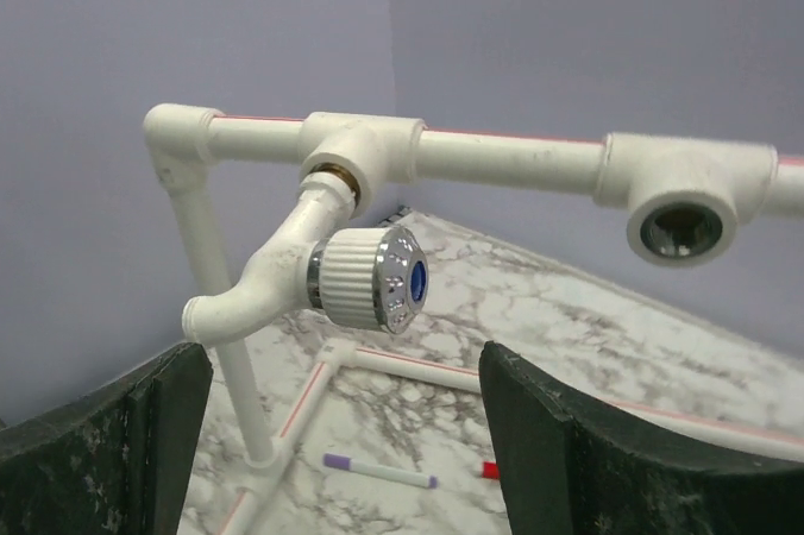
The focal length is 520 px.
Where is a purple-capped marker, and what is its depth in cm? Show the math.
Pixel: (377, 471)
Opposite edges: (322, 458), (437, 483)
Size in the image = √((437 − 322)² + (483 − 458)²) = 118 px
True size ≈ 12.4 cm
Distance from the camera = focal length × true size / size in the image = 520 × 12.4 / 118 = 54.6 cm
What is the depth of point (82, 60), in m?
0.55
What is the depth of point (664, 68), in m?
0.58
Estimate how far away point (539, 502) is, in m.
0.10
